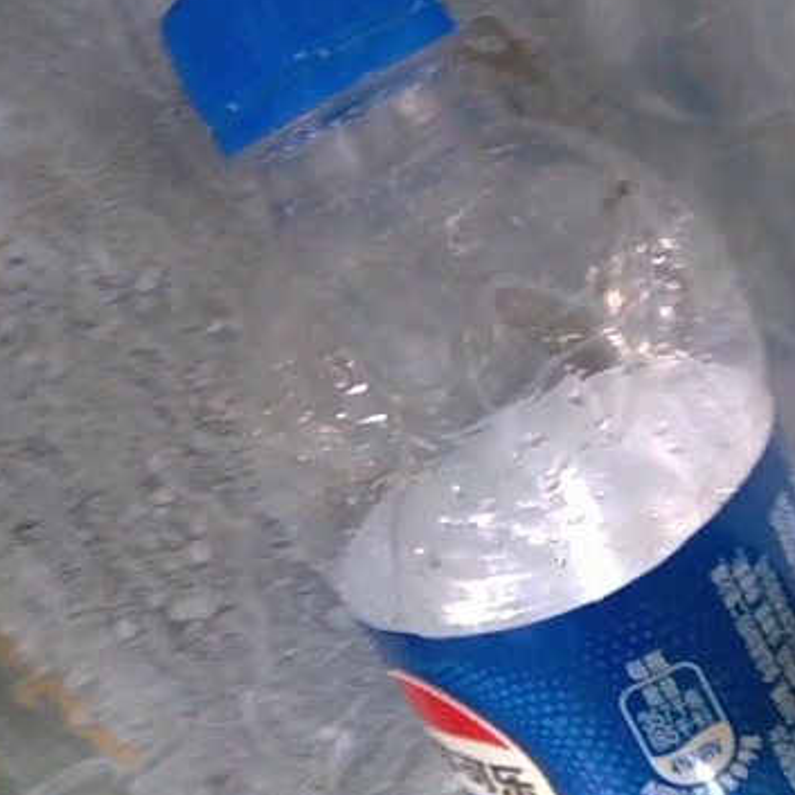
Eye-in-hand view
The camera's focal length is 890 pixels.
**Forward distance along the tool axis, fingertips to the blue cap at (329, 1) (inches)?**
0.9 inches

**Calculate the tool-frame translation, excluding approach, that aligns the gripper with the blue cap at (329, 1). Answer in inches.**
Left 0.2 inches and up 2.3 inches

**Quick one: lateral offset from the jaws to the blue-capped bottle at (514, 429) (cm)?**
Right 1.3 centimetres

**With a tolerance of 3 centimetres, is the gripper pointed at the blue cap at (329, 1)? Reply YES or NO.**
NO

